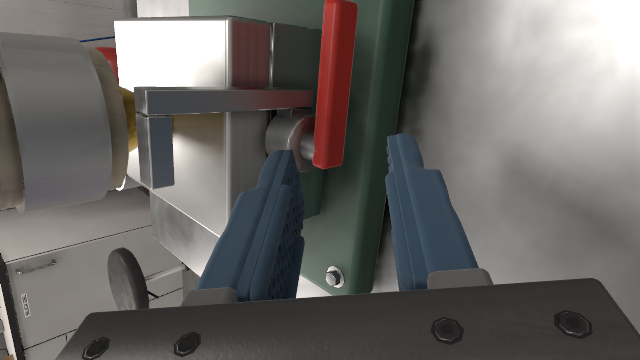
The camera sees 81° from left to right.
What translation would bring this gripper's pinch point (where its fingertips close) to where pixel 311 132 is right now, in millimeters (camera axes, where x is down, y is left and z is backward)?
(-21, 14, -40)

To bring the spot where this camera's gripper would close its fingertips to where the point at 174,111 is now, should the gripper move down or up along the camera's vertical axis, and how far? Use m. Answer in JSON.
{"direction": "up", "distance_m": 0.024}

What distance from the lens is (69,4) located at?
2.01m

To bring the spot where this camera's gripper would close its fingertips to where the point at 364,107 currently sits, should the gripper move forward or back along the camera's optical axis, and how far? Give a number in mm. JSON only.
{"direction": "forward", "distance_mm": 66}

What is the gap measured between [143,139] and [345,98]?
0.302 feet

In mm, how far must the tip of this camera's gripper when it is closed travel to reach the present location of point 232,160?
71

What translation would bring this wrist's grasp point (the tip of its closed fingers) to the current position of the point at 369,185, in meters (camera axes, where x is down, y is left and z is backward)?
(0.007, -0.021, -0.080)

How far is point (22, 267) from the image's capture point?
1.61 meters

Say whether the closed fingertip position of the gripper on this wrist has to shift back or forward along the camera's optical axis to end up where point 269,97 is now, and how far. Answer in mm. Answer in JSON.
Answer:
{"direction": "forward", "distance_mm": 27}

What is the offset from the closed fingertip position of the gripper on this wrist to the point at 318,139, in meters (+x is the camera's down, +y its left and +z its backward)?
(-0.017, 0.011, -0.030)

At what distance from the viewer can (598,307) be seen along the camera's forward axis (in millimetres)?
56

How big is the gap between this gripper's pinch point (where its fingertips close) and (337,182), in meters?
0.09

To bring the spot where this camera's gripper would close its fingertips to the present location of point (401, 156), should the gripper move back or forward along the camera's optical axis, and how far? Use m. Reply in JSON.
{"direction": "back", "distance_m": 0.027}

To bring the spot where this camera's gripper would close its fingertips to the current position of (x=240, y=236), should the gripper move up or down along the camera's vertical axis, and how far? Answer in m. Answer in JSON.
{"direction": "down", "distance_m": 0.019}

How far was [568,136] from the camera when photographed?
0.580ft

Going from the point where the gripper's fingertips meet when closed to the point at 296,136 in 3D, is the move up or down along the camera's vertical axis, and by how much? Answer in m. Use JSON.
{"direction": "up", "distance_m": 0.019}

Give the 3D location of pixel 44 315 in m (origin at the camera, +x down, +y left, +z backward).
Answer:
(0.628, 1.278, -1.728)

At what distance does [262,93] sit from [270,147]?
0.03m
